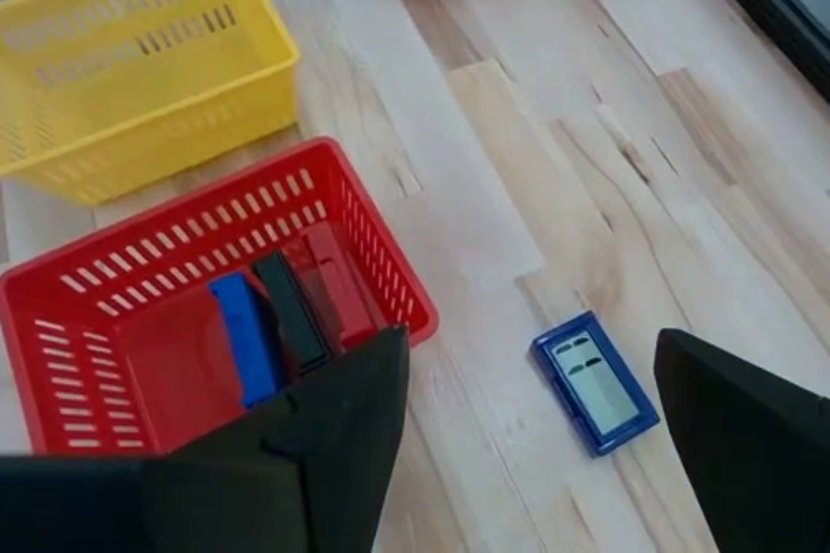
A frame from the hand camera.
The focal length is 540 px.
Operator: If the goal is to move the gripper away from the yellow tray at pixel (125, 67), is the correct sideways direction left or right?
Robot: right
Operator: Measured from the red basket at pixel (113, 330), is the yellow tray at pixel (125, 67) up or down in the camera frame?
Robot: up
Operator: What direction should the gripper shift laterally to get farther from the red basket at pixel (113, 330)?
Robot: right
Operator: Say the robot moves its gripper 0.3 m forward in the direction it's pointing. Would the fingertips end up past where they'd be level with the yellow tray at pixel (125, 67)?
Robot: Yes.
